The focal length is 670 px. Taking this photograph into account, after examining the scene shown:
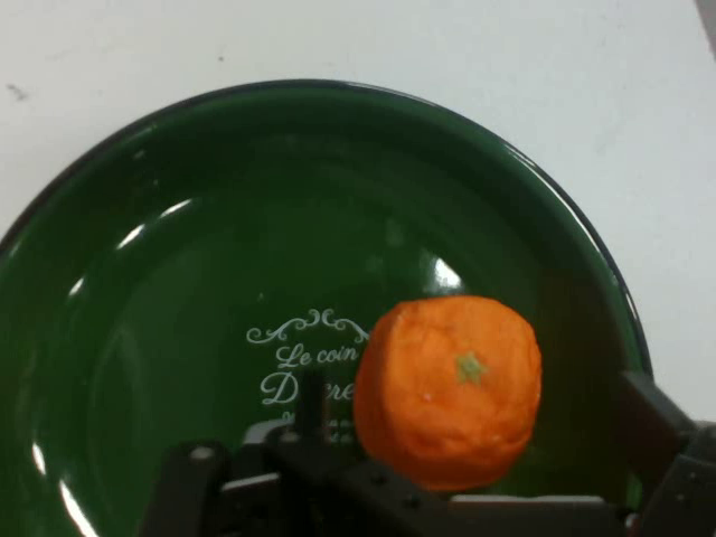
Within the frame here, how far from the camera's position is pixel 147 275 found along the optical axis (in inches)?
9.97

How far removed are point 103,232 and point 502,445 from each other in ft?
0.52

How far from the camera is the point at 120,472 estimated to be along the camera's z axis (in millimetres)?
232

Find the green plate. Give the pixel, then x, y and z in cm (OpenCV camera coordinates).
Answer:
(225, 224), at (-5.1, -1.7, 26.1)

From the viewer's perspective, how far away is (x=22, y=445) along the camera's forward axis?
8.80 inches

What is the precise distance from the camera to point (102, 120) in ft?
0.93

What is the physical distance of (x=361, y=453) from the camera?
235 millimetres

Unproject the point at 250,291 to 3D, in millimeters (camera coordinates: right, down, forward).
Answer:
(-41, 9, 254)

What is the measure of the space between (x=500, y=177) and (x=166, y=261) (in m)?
0.13

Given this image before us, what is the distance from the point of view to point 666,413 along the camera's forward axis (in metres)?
0.15

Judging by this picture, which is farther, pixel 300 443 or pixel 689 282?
pixel 689 282

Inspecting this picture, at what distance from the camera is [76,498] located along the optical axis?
22.7cm

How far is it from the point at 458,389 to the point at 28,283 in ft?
0.48

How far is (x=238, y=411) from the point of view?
24.0cm

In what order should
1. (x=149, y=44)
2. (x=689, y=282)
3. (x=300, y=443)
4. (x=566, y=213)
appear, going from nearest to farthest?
(x=300, y=443) → (x=566, y=213) → (x=689, y=282) → (x=149, y=44)

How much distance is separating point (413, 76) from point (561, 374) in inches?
5.46

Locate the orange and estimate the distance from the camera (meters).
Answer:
[450, 386], 0.194 meters

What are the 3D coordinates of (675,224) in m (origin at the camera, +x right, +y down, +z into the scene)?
(0.125, -0.017, 0.269)

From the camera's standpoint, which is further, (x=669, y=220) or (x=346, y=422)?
(x=669, y=220)
